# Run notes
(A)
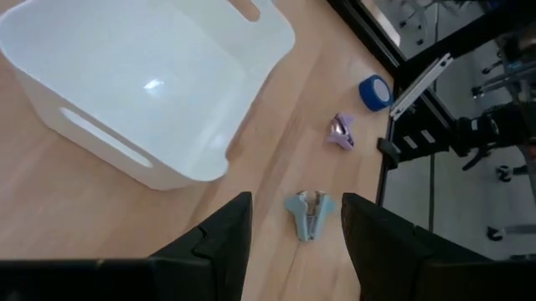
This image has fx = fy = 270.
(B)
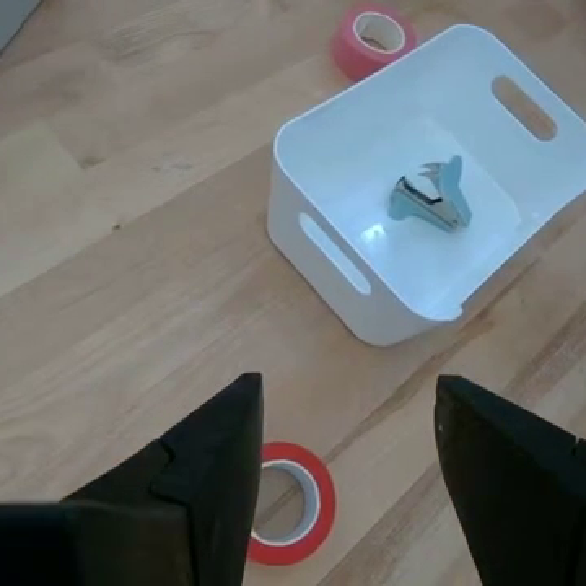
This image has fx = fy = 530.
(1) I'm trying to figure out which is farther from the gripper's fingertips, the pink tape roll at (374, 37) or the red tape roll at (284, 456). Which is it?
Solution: pink tape roll
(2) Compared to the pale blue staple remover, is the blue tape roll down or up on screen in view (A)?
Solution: up
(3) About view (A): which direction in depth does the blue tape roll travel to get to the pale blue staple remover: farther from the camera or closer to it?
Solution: closer
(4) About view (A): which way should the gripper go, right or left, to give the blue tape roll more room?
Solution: left
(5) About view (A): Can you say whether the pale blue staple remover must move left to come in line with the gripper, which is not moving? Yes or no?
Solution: Yes
